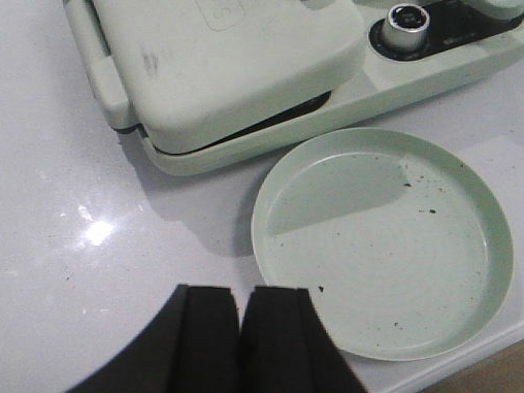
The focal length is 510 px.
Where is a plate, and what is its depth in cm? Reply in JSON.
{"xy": [371, 218], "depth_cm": 39.8}
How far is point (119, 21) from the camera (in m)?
0.364
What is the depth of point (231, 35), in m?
0.344
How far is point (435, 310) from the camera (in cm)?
36.2
